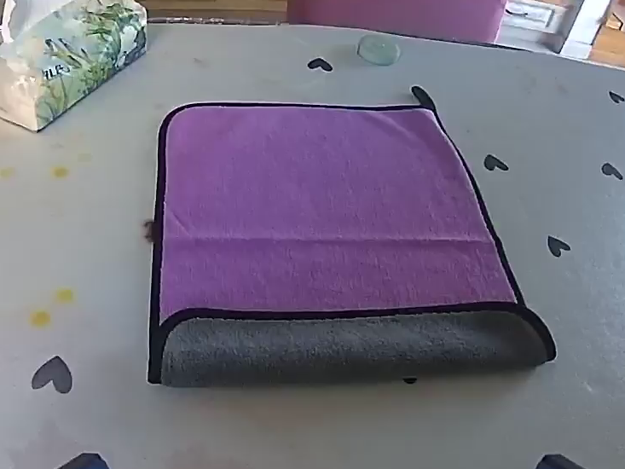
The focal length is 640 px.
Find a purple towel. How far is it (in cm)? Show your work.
Position in the image: (334, 215)
Edges: (156, 244), (498, 244)
Apparent size = 498 − 156 = 342 px
Actual size ≈ 28.6 cm
Distance from the camera = focal length × actual size / apparent size = 640 × 28.6 / 342 = 53.5 cm
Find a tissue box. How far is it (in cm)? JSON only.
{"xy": [36, 76], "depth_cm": 49.0}
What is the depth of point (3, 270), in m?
0.436
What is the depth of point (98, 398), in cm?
39.3
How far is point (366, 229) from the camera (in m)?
0.520
